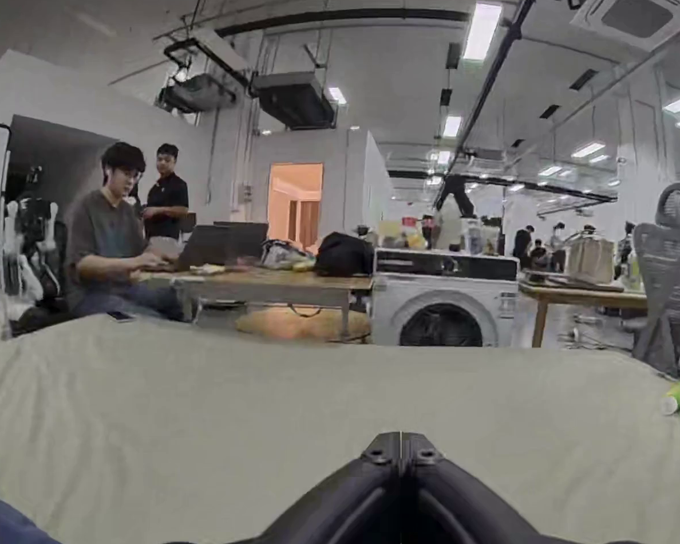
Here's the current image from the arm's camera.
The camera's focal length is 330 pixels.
1. Which is nearest the camera out of point <549, 524> and point <555, 133>?
Point <549, 524>, by the look of it.
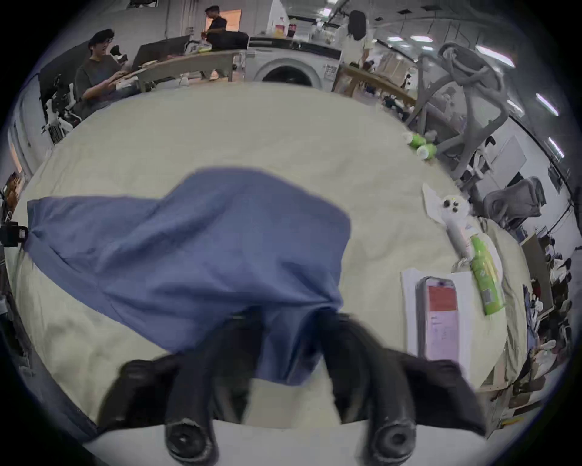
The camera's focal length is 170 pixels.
2. Which is nearest the camera out of point <393, 152> and point <429, 244>?
Point <429, 244>, by the look of it.
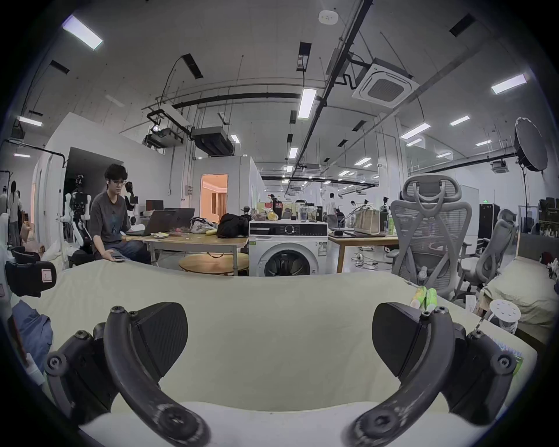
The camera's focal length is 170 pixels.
3. Which is nearest the camera out of point <170, 126> and point <141, 253>?
Point <141, 253>, by the look of it.
